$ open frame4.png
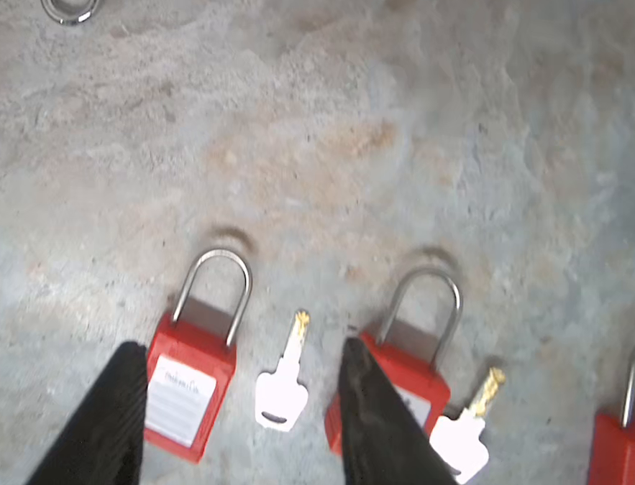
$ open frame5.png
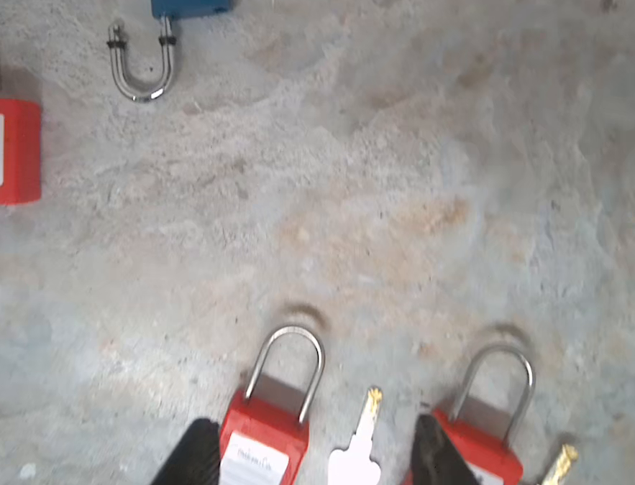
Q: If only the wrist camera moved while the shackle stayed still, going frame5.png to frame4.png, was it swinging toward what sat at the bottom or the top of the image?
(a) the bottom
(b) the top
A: (a)
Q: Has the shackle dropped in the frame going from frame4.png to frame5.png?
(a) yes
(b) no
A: (a)
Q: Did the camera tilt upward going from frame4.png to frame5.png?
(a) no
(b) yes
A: (b)
